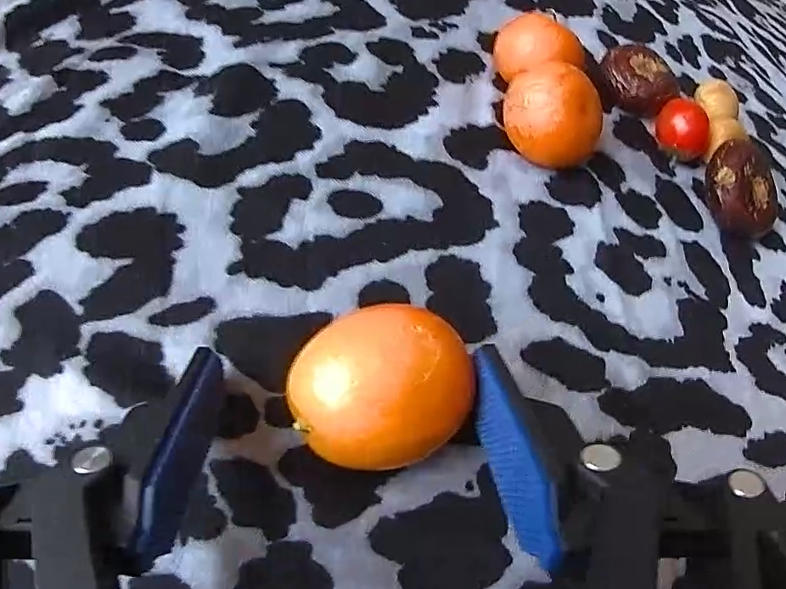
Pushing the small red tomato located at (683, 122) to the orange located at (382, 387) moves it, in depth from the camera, closer
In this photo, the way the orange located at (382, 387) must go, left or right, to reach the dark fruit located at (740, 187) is right.
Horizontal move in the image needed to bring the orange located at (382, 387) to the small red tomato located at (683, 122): right.
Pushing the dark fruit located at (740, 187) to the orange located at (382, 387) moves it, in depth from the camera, closer
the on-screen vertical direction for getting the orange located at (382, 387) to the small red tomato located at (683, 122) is up
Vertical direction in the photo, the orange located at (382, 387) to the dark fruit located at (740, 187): up.
